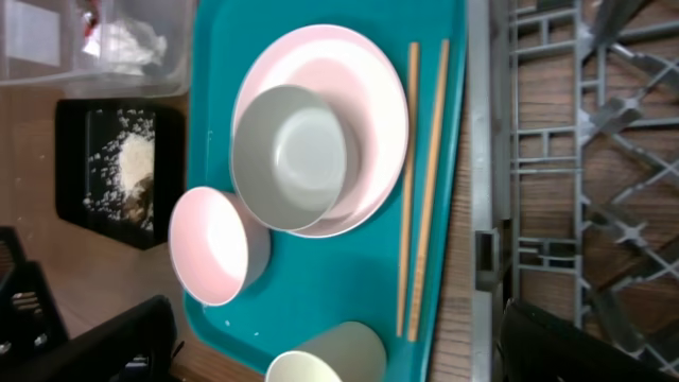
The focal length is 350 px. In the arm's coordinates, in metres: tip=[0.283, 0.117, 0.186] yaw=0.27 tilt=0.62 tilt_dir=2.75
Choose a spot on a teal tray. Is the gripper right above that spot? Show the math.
Teal tray: at (326, 284)
Spot straight below the gripper: (462, 222)
Offset right in the image ≈ -0.122 m
Offset up in the image ≈ -0.071 m
Image right, in the arm's axes = (cos(yaw), sin(yaw)) = (cos(0.27), sin(0.27)) = (0.964, 0.267)
Image up, in the arm's axes = (-sin(yaw), cos(yaw)) = (-0.267, 0.964)
Move = offset right · image right + offset up · image up = -0.122 · (0.964, 0.267) + (-0.071) · (-0.267, 0.964) = (-0.099, -0.101) m
Goal = tip + move = (0.283, 0.117) + (-0.099, -0.101) = (0.184, 0.016) m
Length of the move = √((-0.099)² + (-0.101)²) = 0.141 m
Lined up (within 0.02 m)? 0.141 ≥ 0.02, so no
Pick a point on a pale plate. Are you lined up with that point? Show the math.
Pale plate: at (321, 58)
Spot straight below the gripper: (462, 222)
Offset right in the image ≈ -0.122 m
Offset up in the image ≈ 0.137 m
Image right, in the arm's axes = (cos(yaw), sin(yaw)) = (cos(0.27), sin(0.27)) = (0.964, 0.267)
Image up, in the arm's axes = (-sin(yaw), cos(yaw)) = (-0.267, 0.964)
Move = offset right · image right + offset up · image up = -0.122 · (0.964, 0.267) + 0.137 · (-0.267, 0.964) = (-0.154, 0.099) m
Goal = tip + move = (0.283, 0.117) + (-0.154, 0.099) = (0.129, 0.216) m
Length of the move = √((-0.154)² + 0.099²) = 0.183 m
Lined up (within 0.02 m)? 0.183 ≥ 0.02, so no
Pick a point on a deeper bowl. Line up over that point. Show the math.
Deeper bowl: at (293, 150)
Spot straight below the gripper: (462, 222)
Offset right in the image ≈ -0.157 m
Offset up in the image ≈ 0.057 m
Image right, in the arm's axes = (cos(yaw), sin(yaw)) = (cos(0.27), sin(0.27)) = (0.964, 0.267)
Image up, in the arm's axes = (-sin(yaw), cos(yaw)) = (-0.267, 0.964)
Move = offset right · image right + offset up · image up = -0.157 · (0.964, 0.267) + 0.057 · (-0.267, 0.964) = (-0.167, 0.013) m
Goal = tip + move = (0.283, 0.117) + (-0.167, 0.013) = (0.116, 0.130) m
Length of the move = √((-0.167)² + 0.013²) = 0.168 m
Lined up before moving (within 0.02 m)? 0.168 ≥ 0.02, so no
